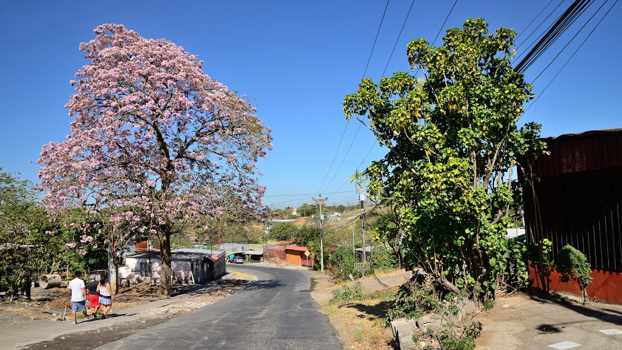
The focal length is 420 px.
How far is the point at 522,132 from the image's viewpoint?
34.1 ft

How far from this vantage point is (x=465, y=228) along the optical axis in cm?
925

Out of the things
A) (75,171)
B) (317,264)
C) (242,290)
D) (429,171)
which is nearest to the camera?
(429,171)

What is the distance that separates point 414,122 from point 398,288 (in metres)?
11.5

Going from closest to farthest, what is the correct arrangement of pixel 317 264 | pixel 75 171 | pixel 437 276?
pixel 437 276, pixel 75 171, pixel 317 264

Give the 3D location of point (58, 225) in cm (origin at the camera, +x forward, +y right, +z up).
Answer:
(2233, -1349, -271)

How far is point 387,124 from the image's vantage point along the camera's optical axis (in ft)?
35.9

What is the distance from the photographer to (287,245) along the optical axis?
74.7 meters

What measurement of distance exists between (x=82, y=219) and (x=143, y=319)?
9052 mm

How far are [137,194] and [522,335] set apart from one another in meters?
19.6

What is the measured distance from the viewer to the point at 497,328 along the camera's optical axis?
845 centimetres

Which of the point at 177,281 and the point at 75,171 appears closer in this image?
the point at 75,171

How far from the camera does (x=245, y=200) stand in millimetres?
25375

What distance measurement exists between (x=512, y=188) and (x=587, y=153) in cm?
203

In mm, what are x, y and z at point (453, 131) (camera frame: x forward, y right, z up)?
(10133, 3456, 1054)

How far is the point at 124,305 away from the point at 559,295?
18.0m

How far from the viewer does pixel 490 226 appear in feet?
30.8

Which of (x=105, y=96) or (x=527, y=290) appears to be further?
(x=105, y=96)

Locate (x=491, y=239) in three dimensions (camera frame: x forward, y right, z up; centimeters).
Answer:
(930, 401, -144)

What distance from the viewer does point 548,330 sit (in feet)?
25.3

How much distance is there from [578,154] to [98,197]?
68.5 feet

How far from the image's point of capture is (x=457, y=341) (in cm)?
745

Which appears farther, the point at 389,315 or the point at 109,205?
the point at 109,205
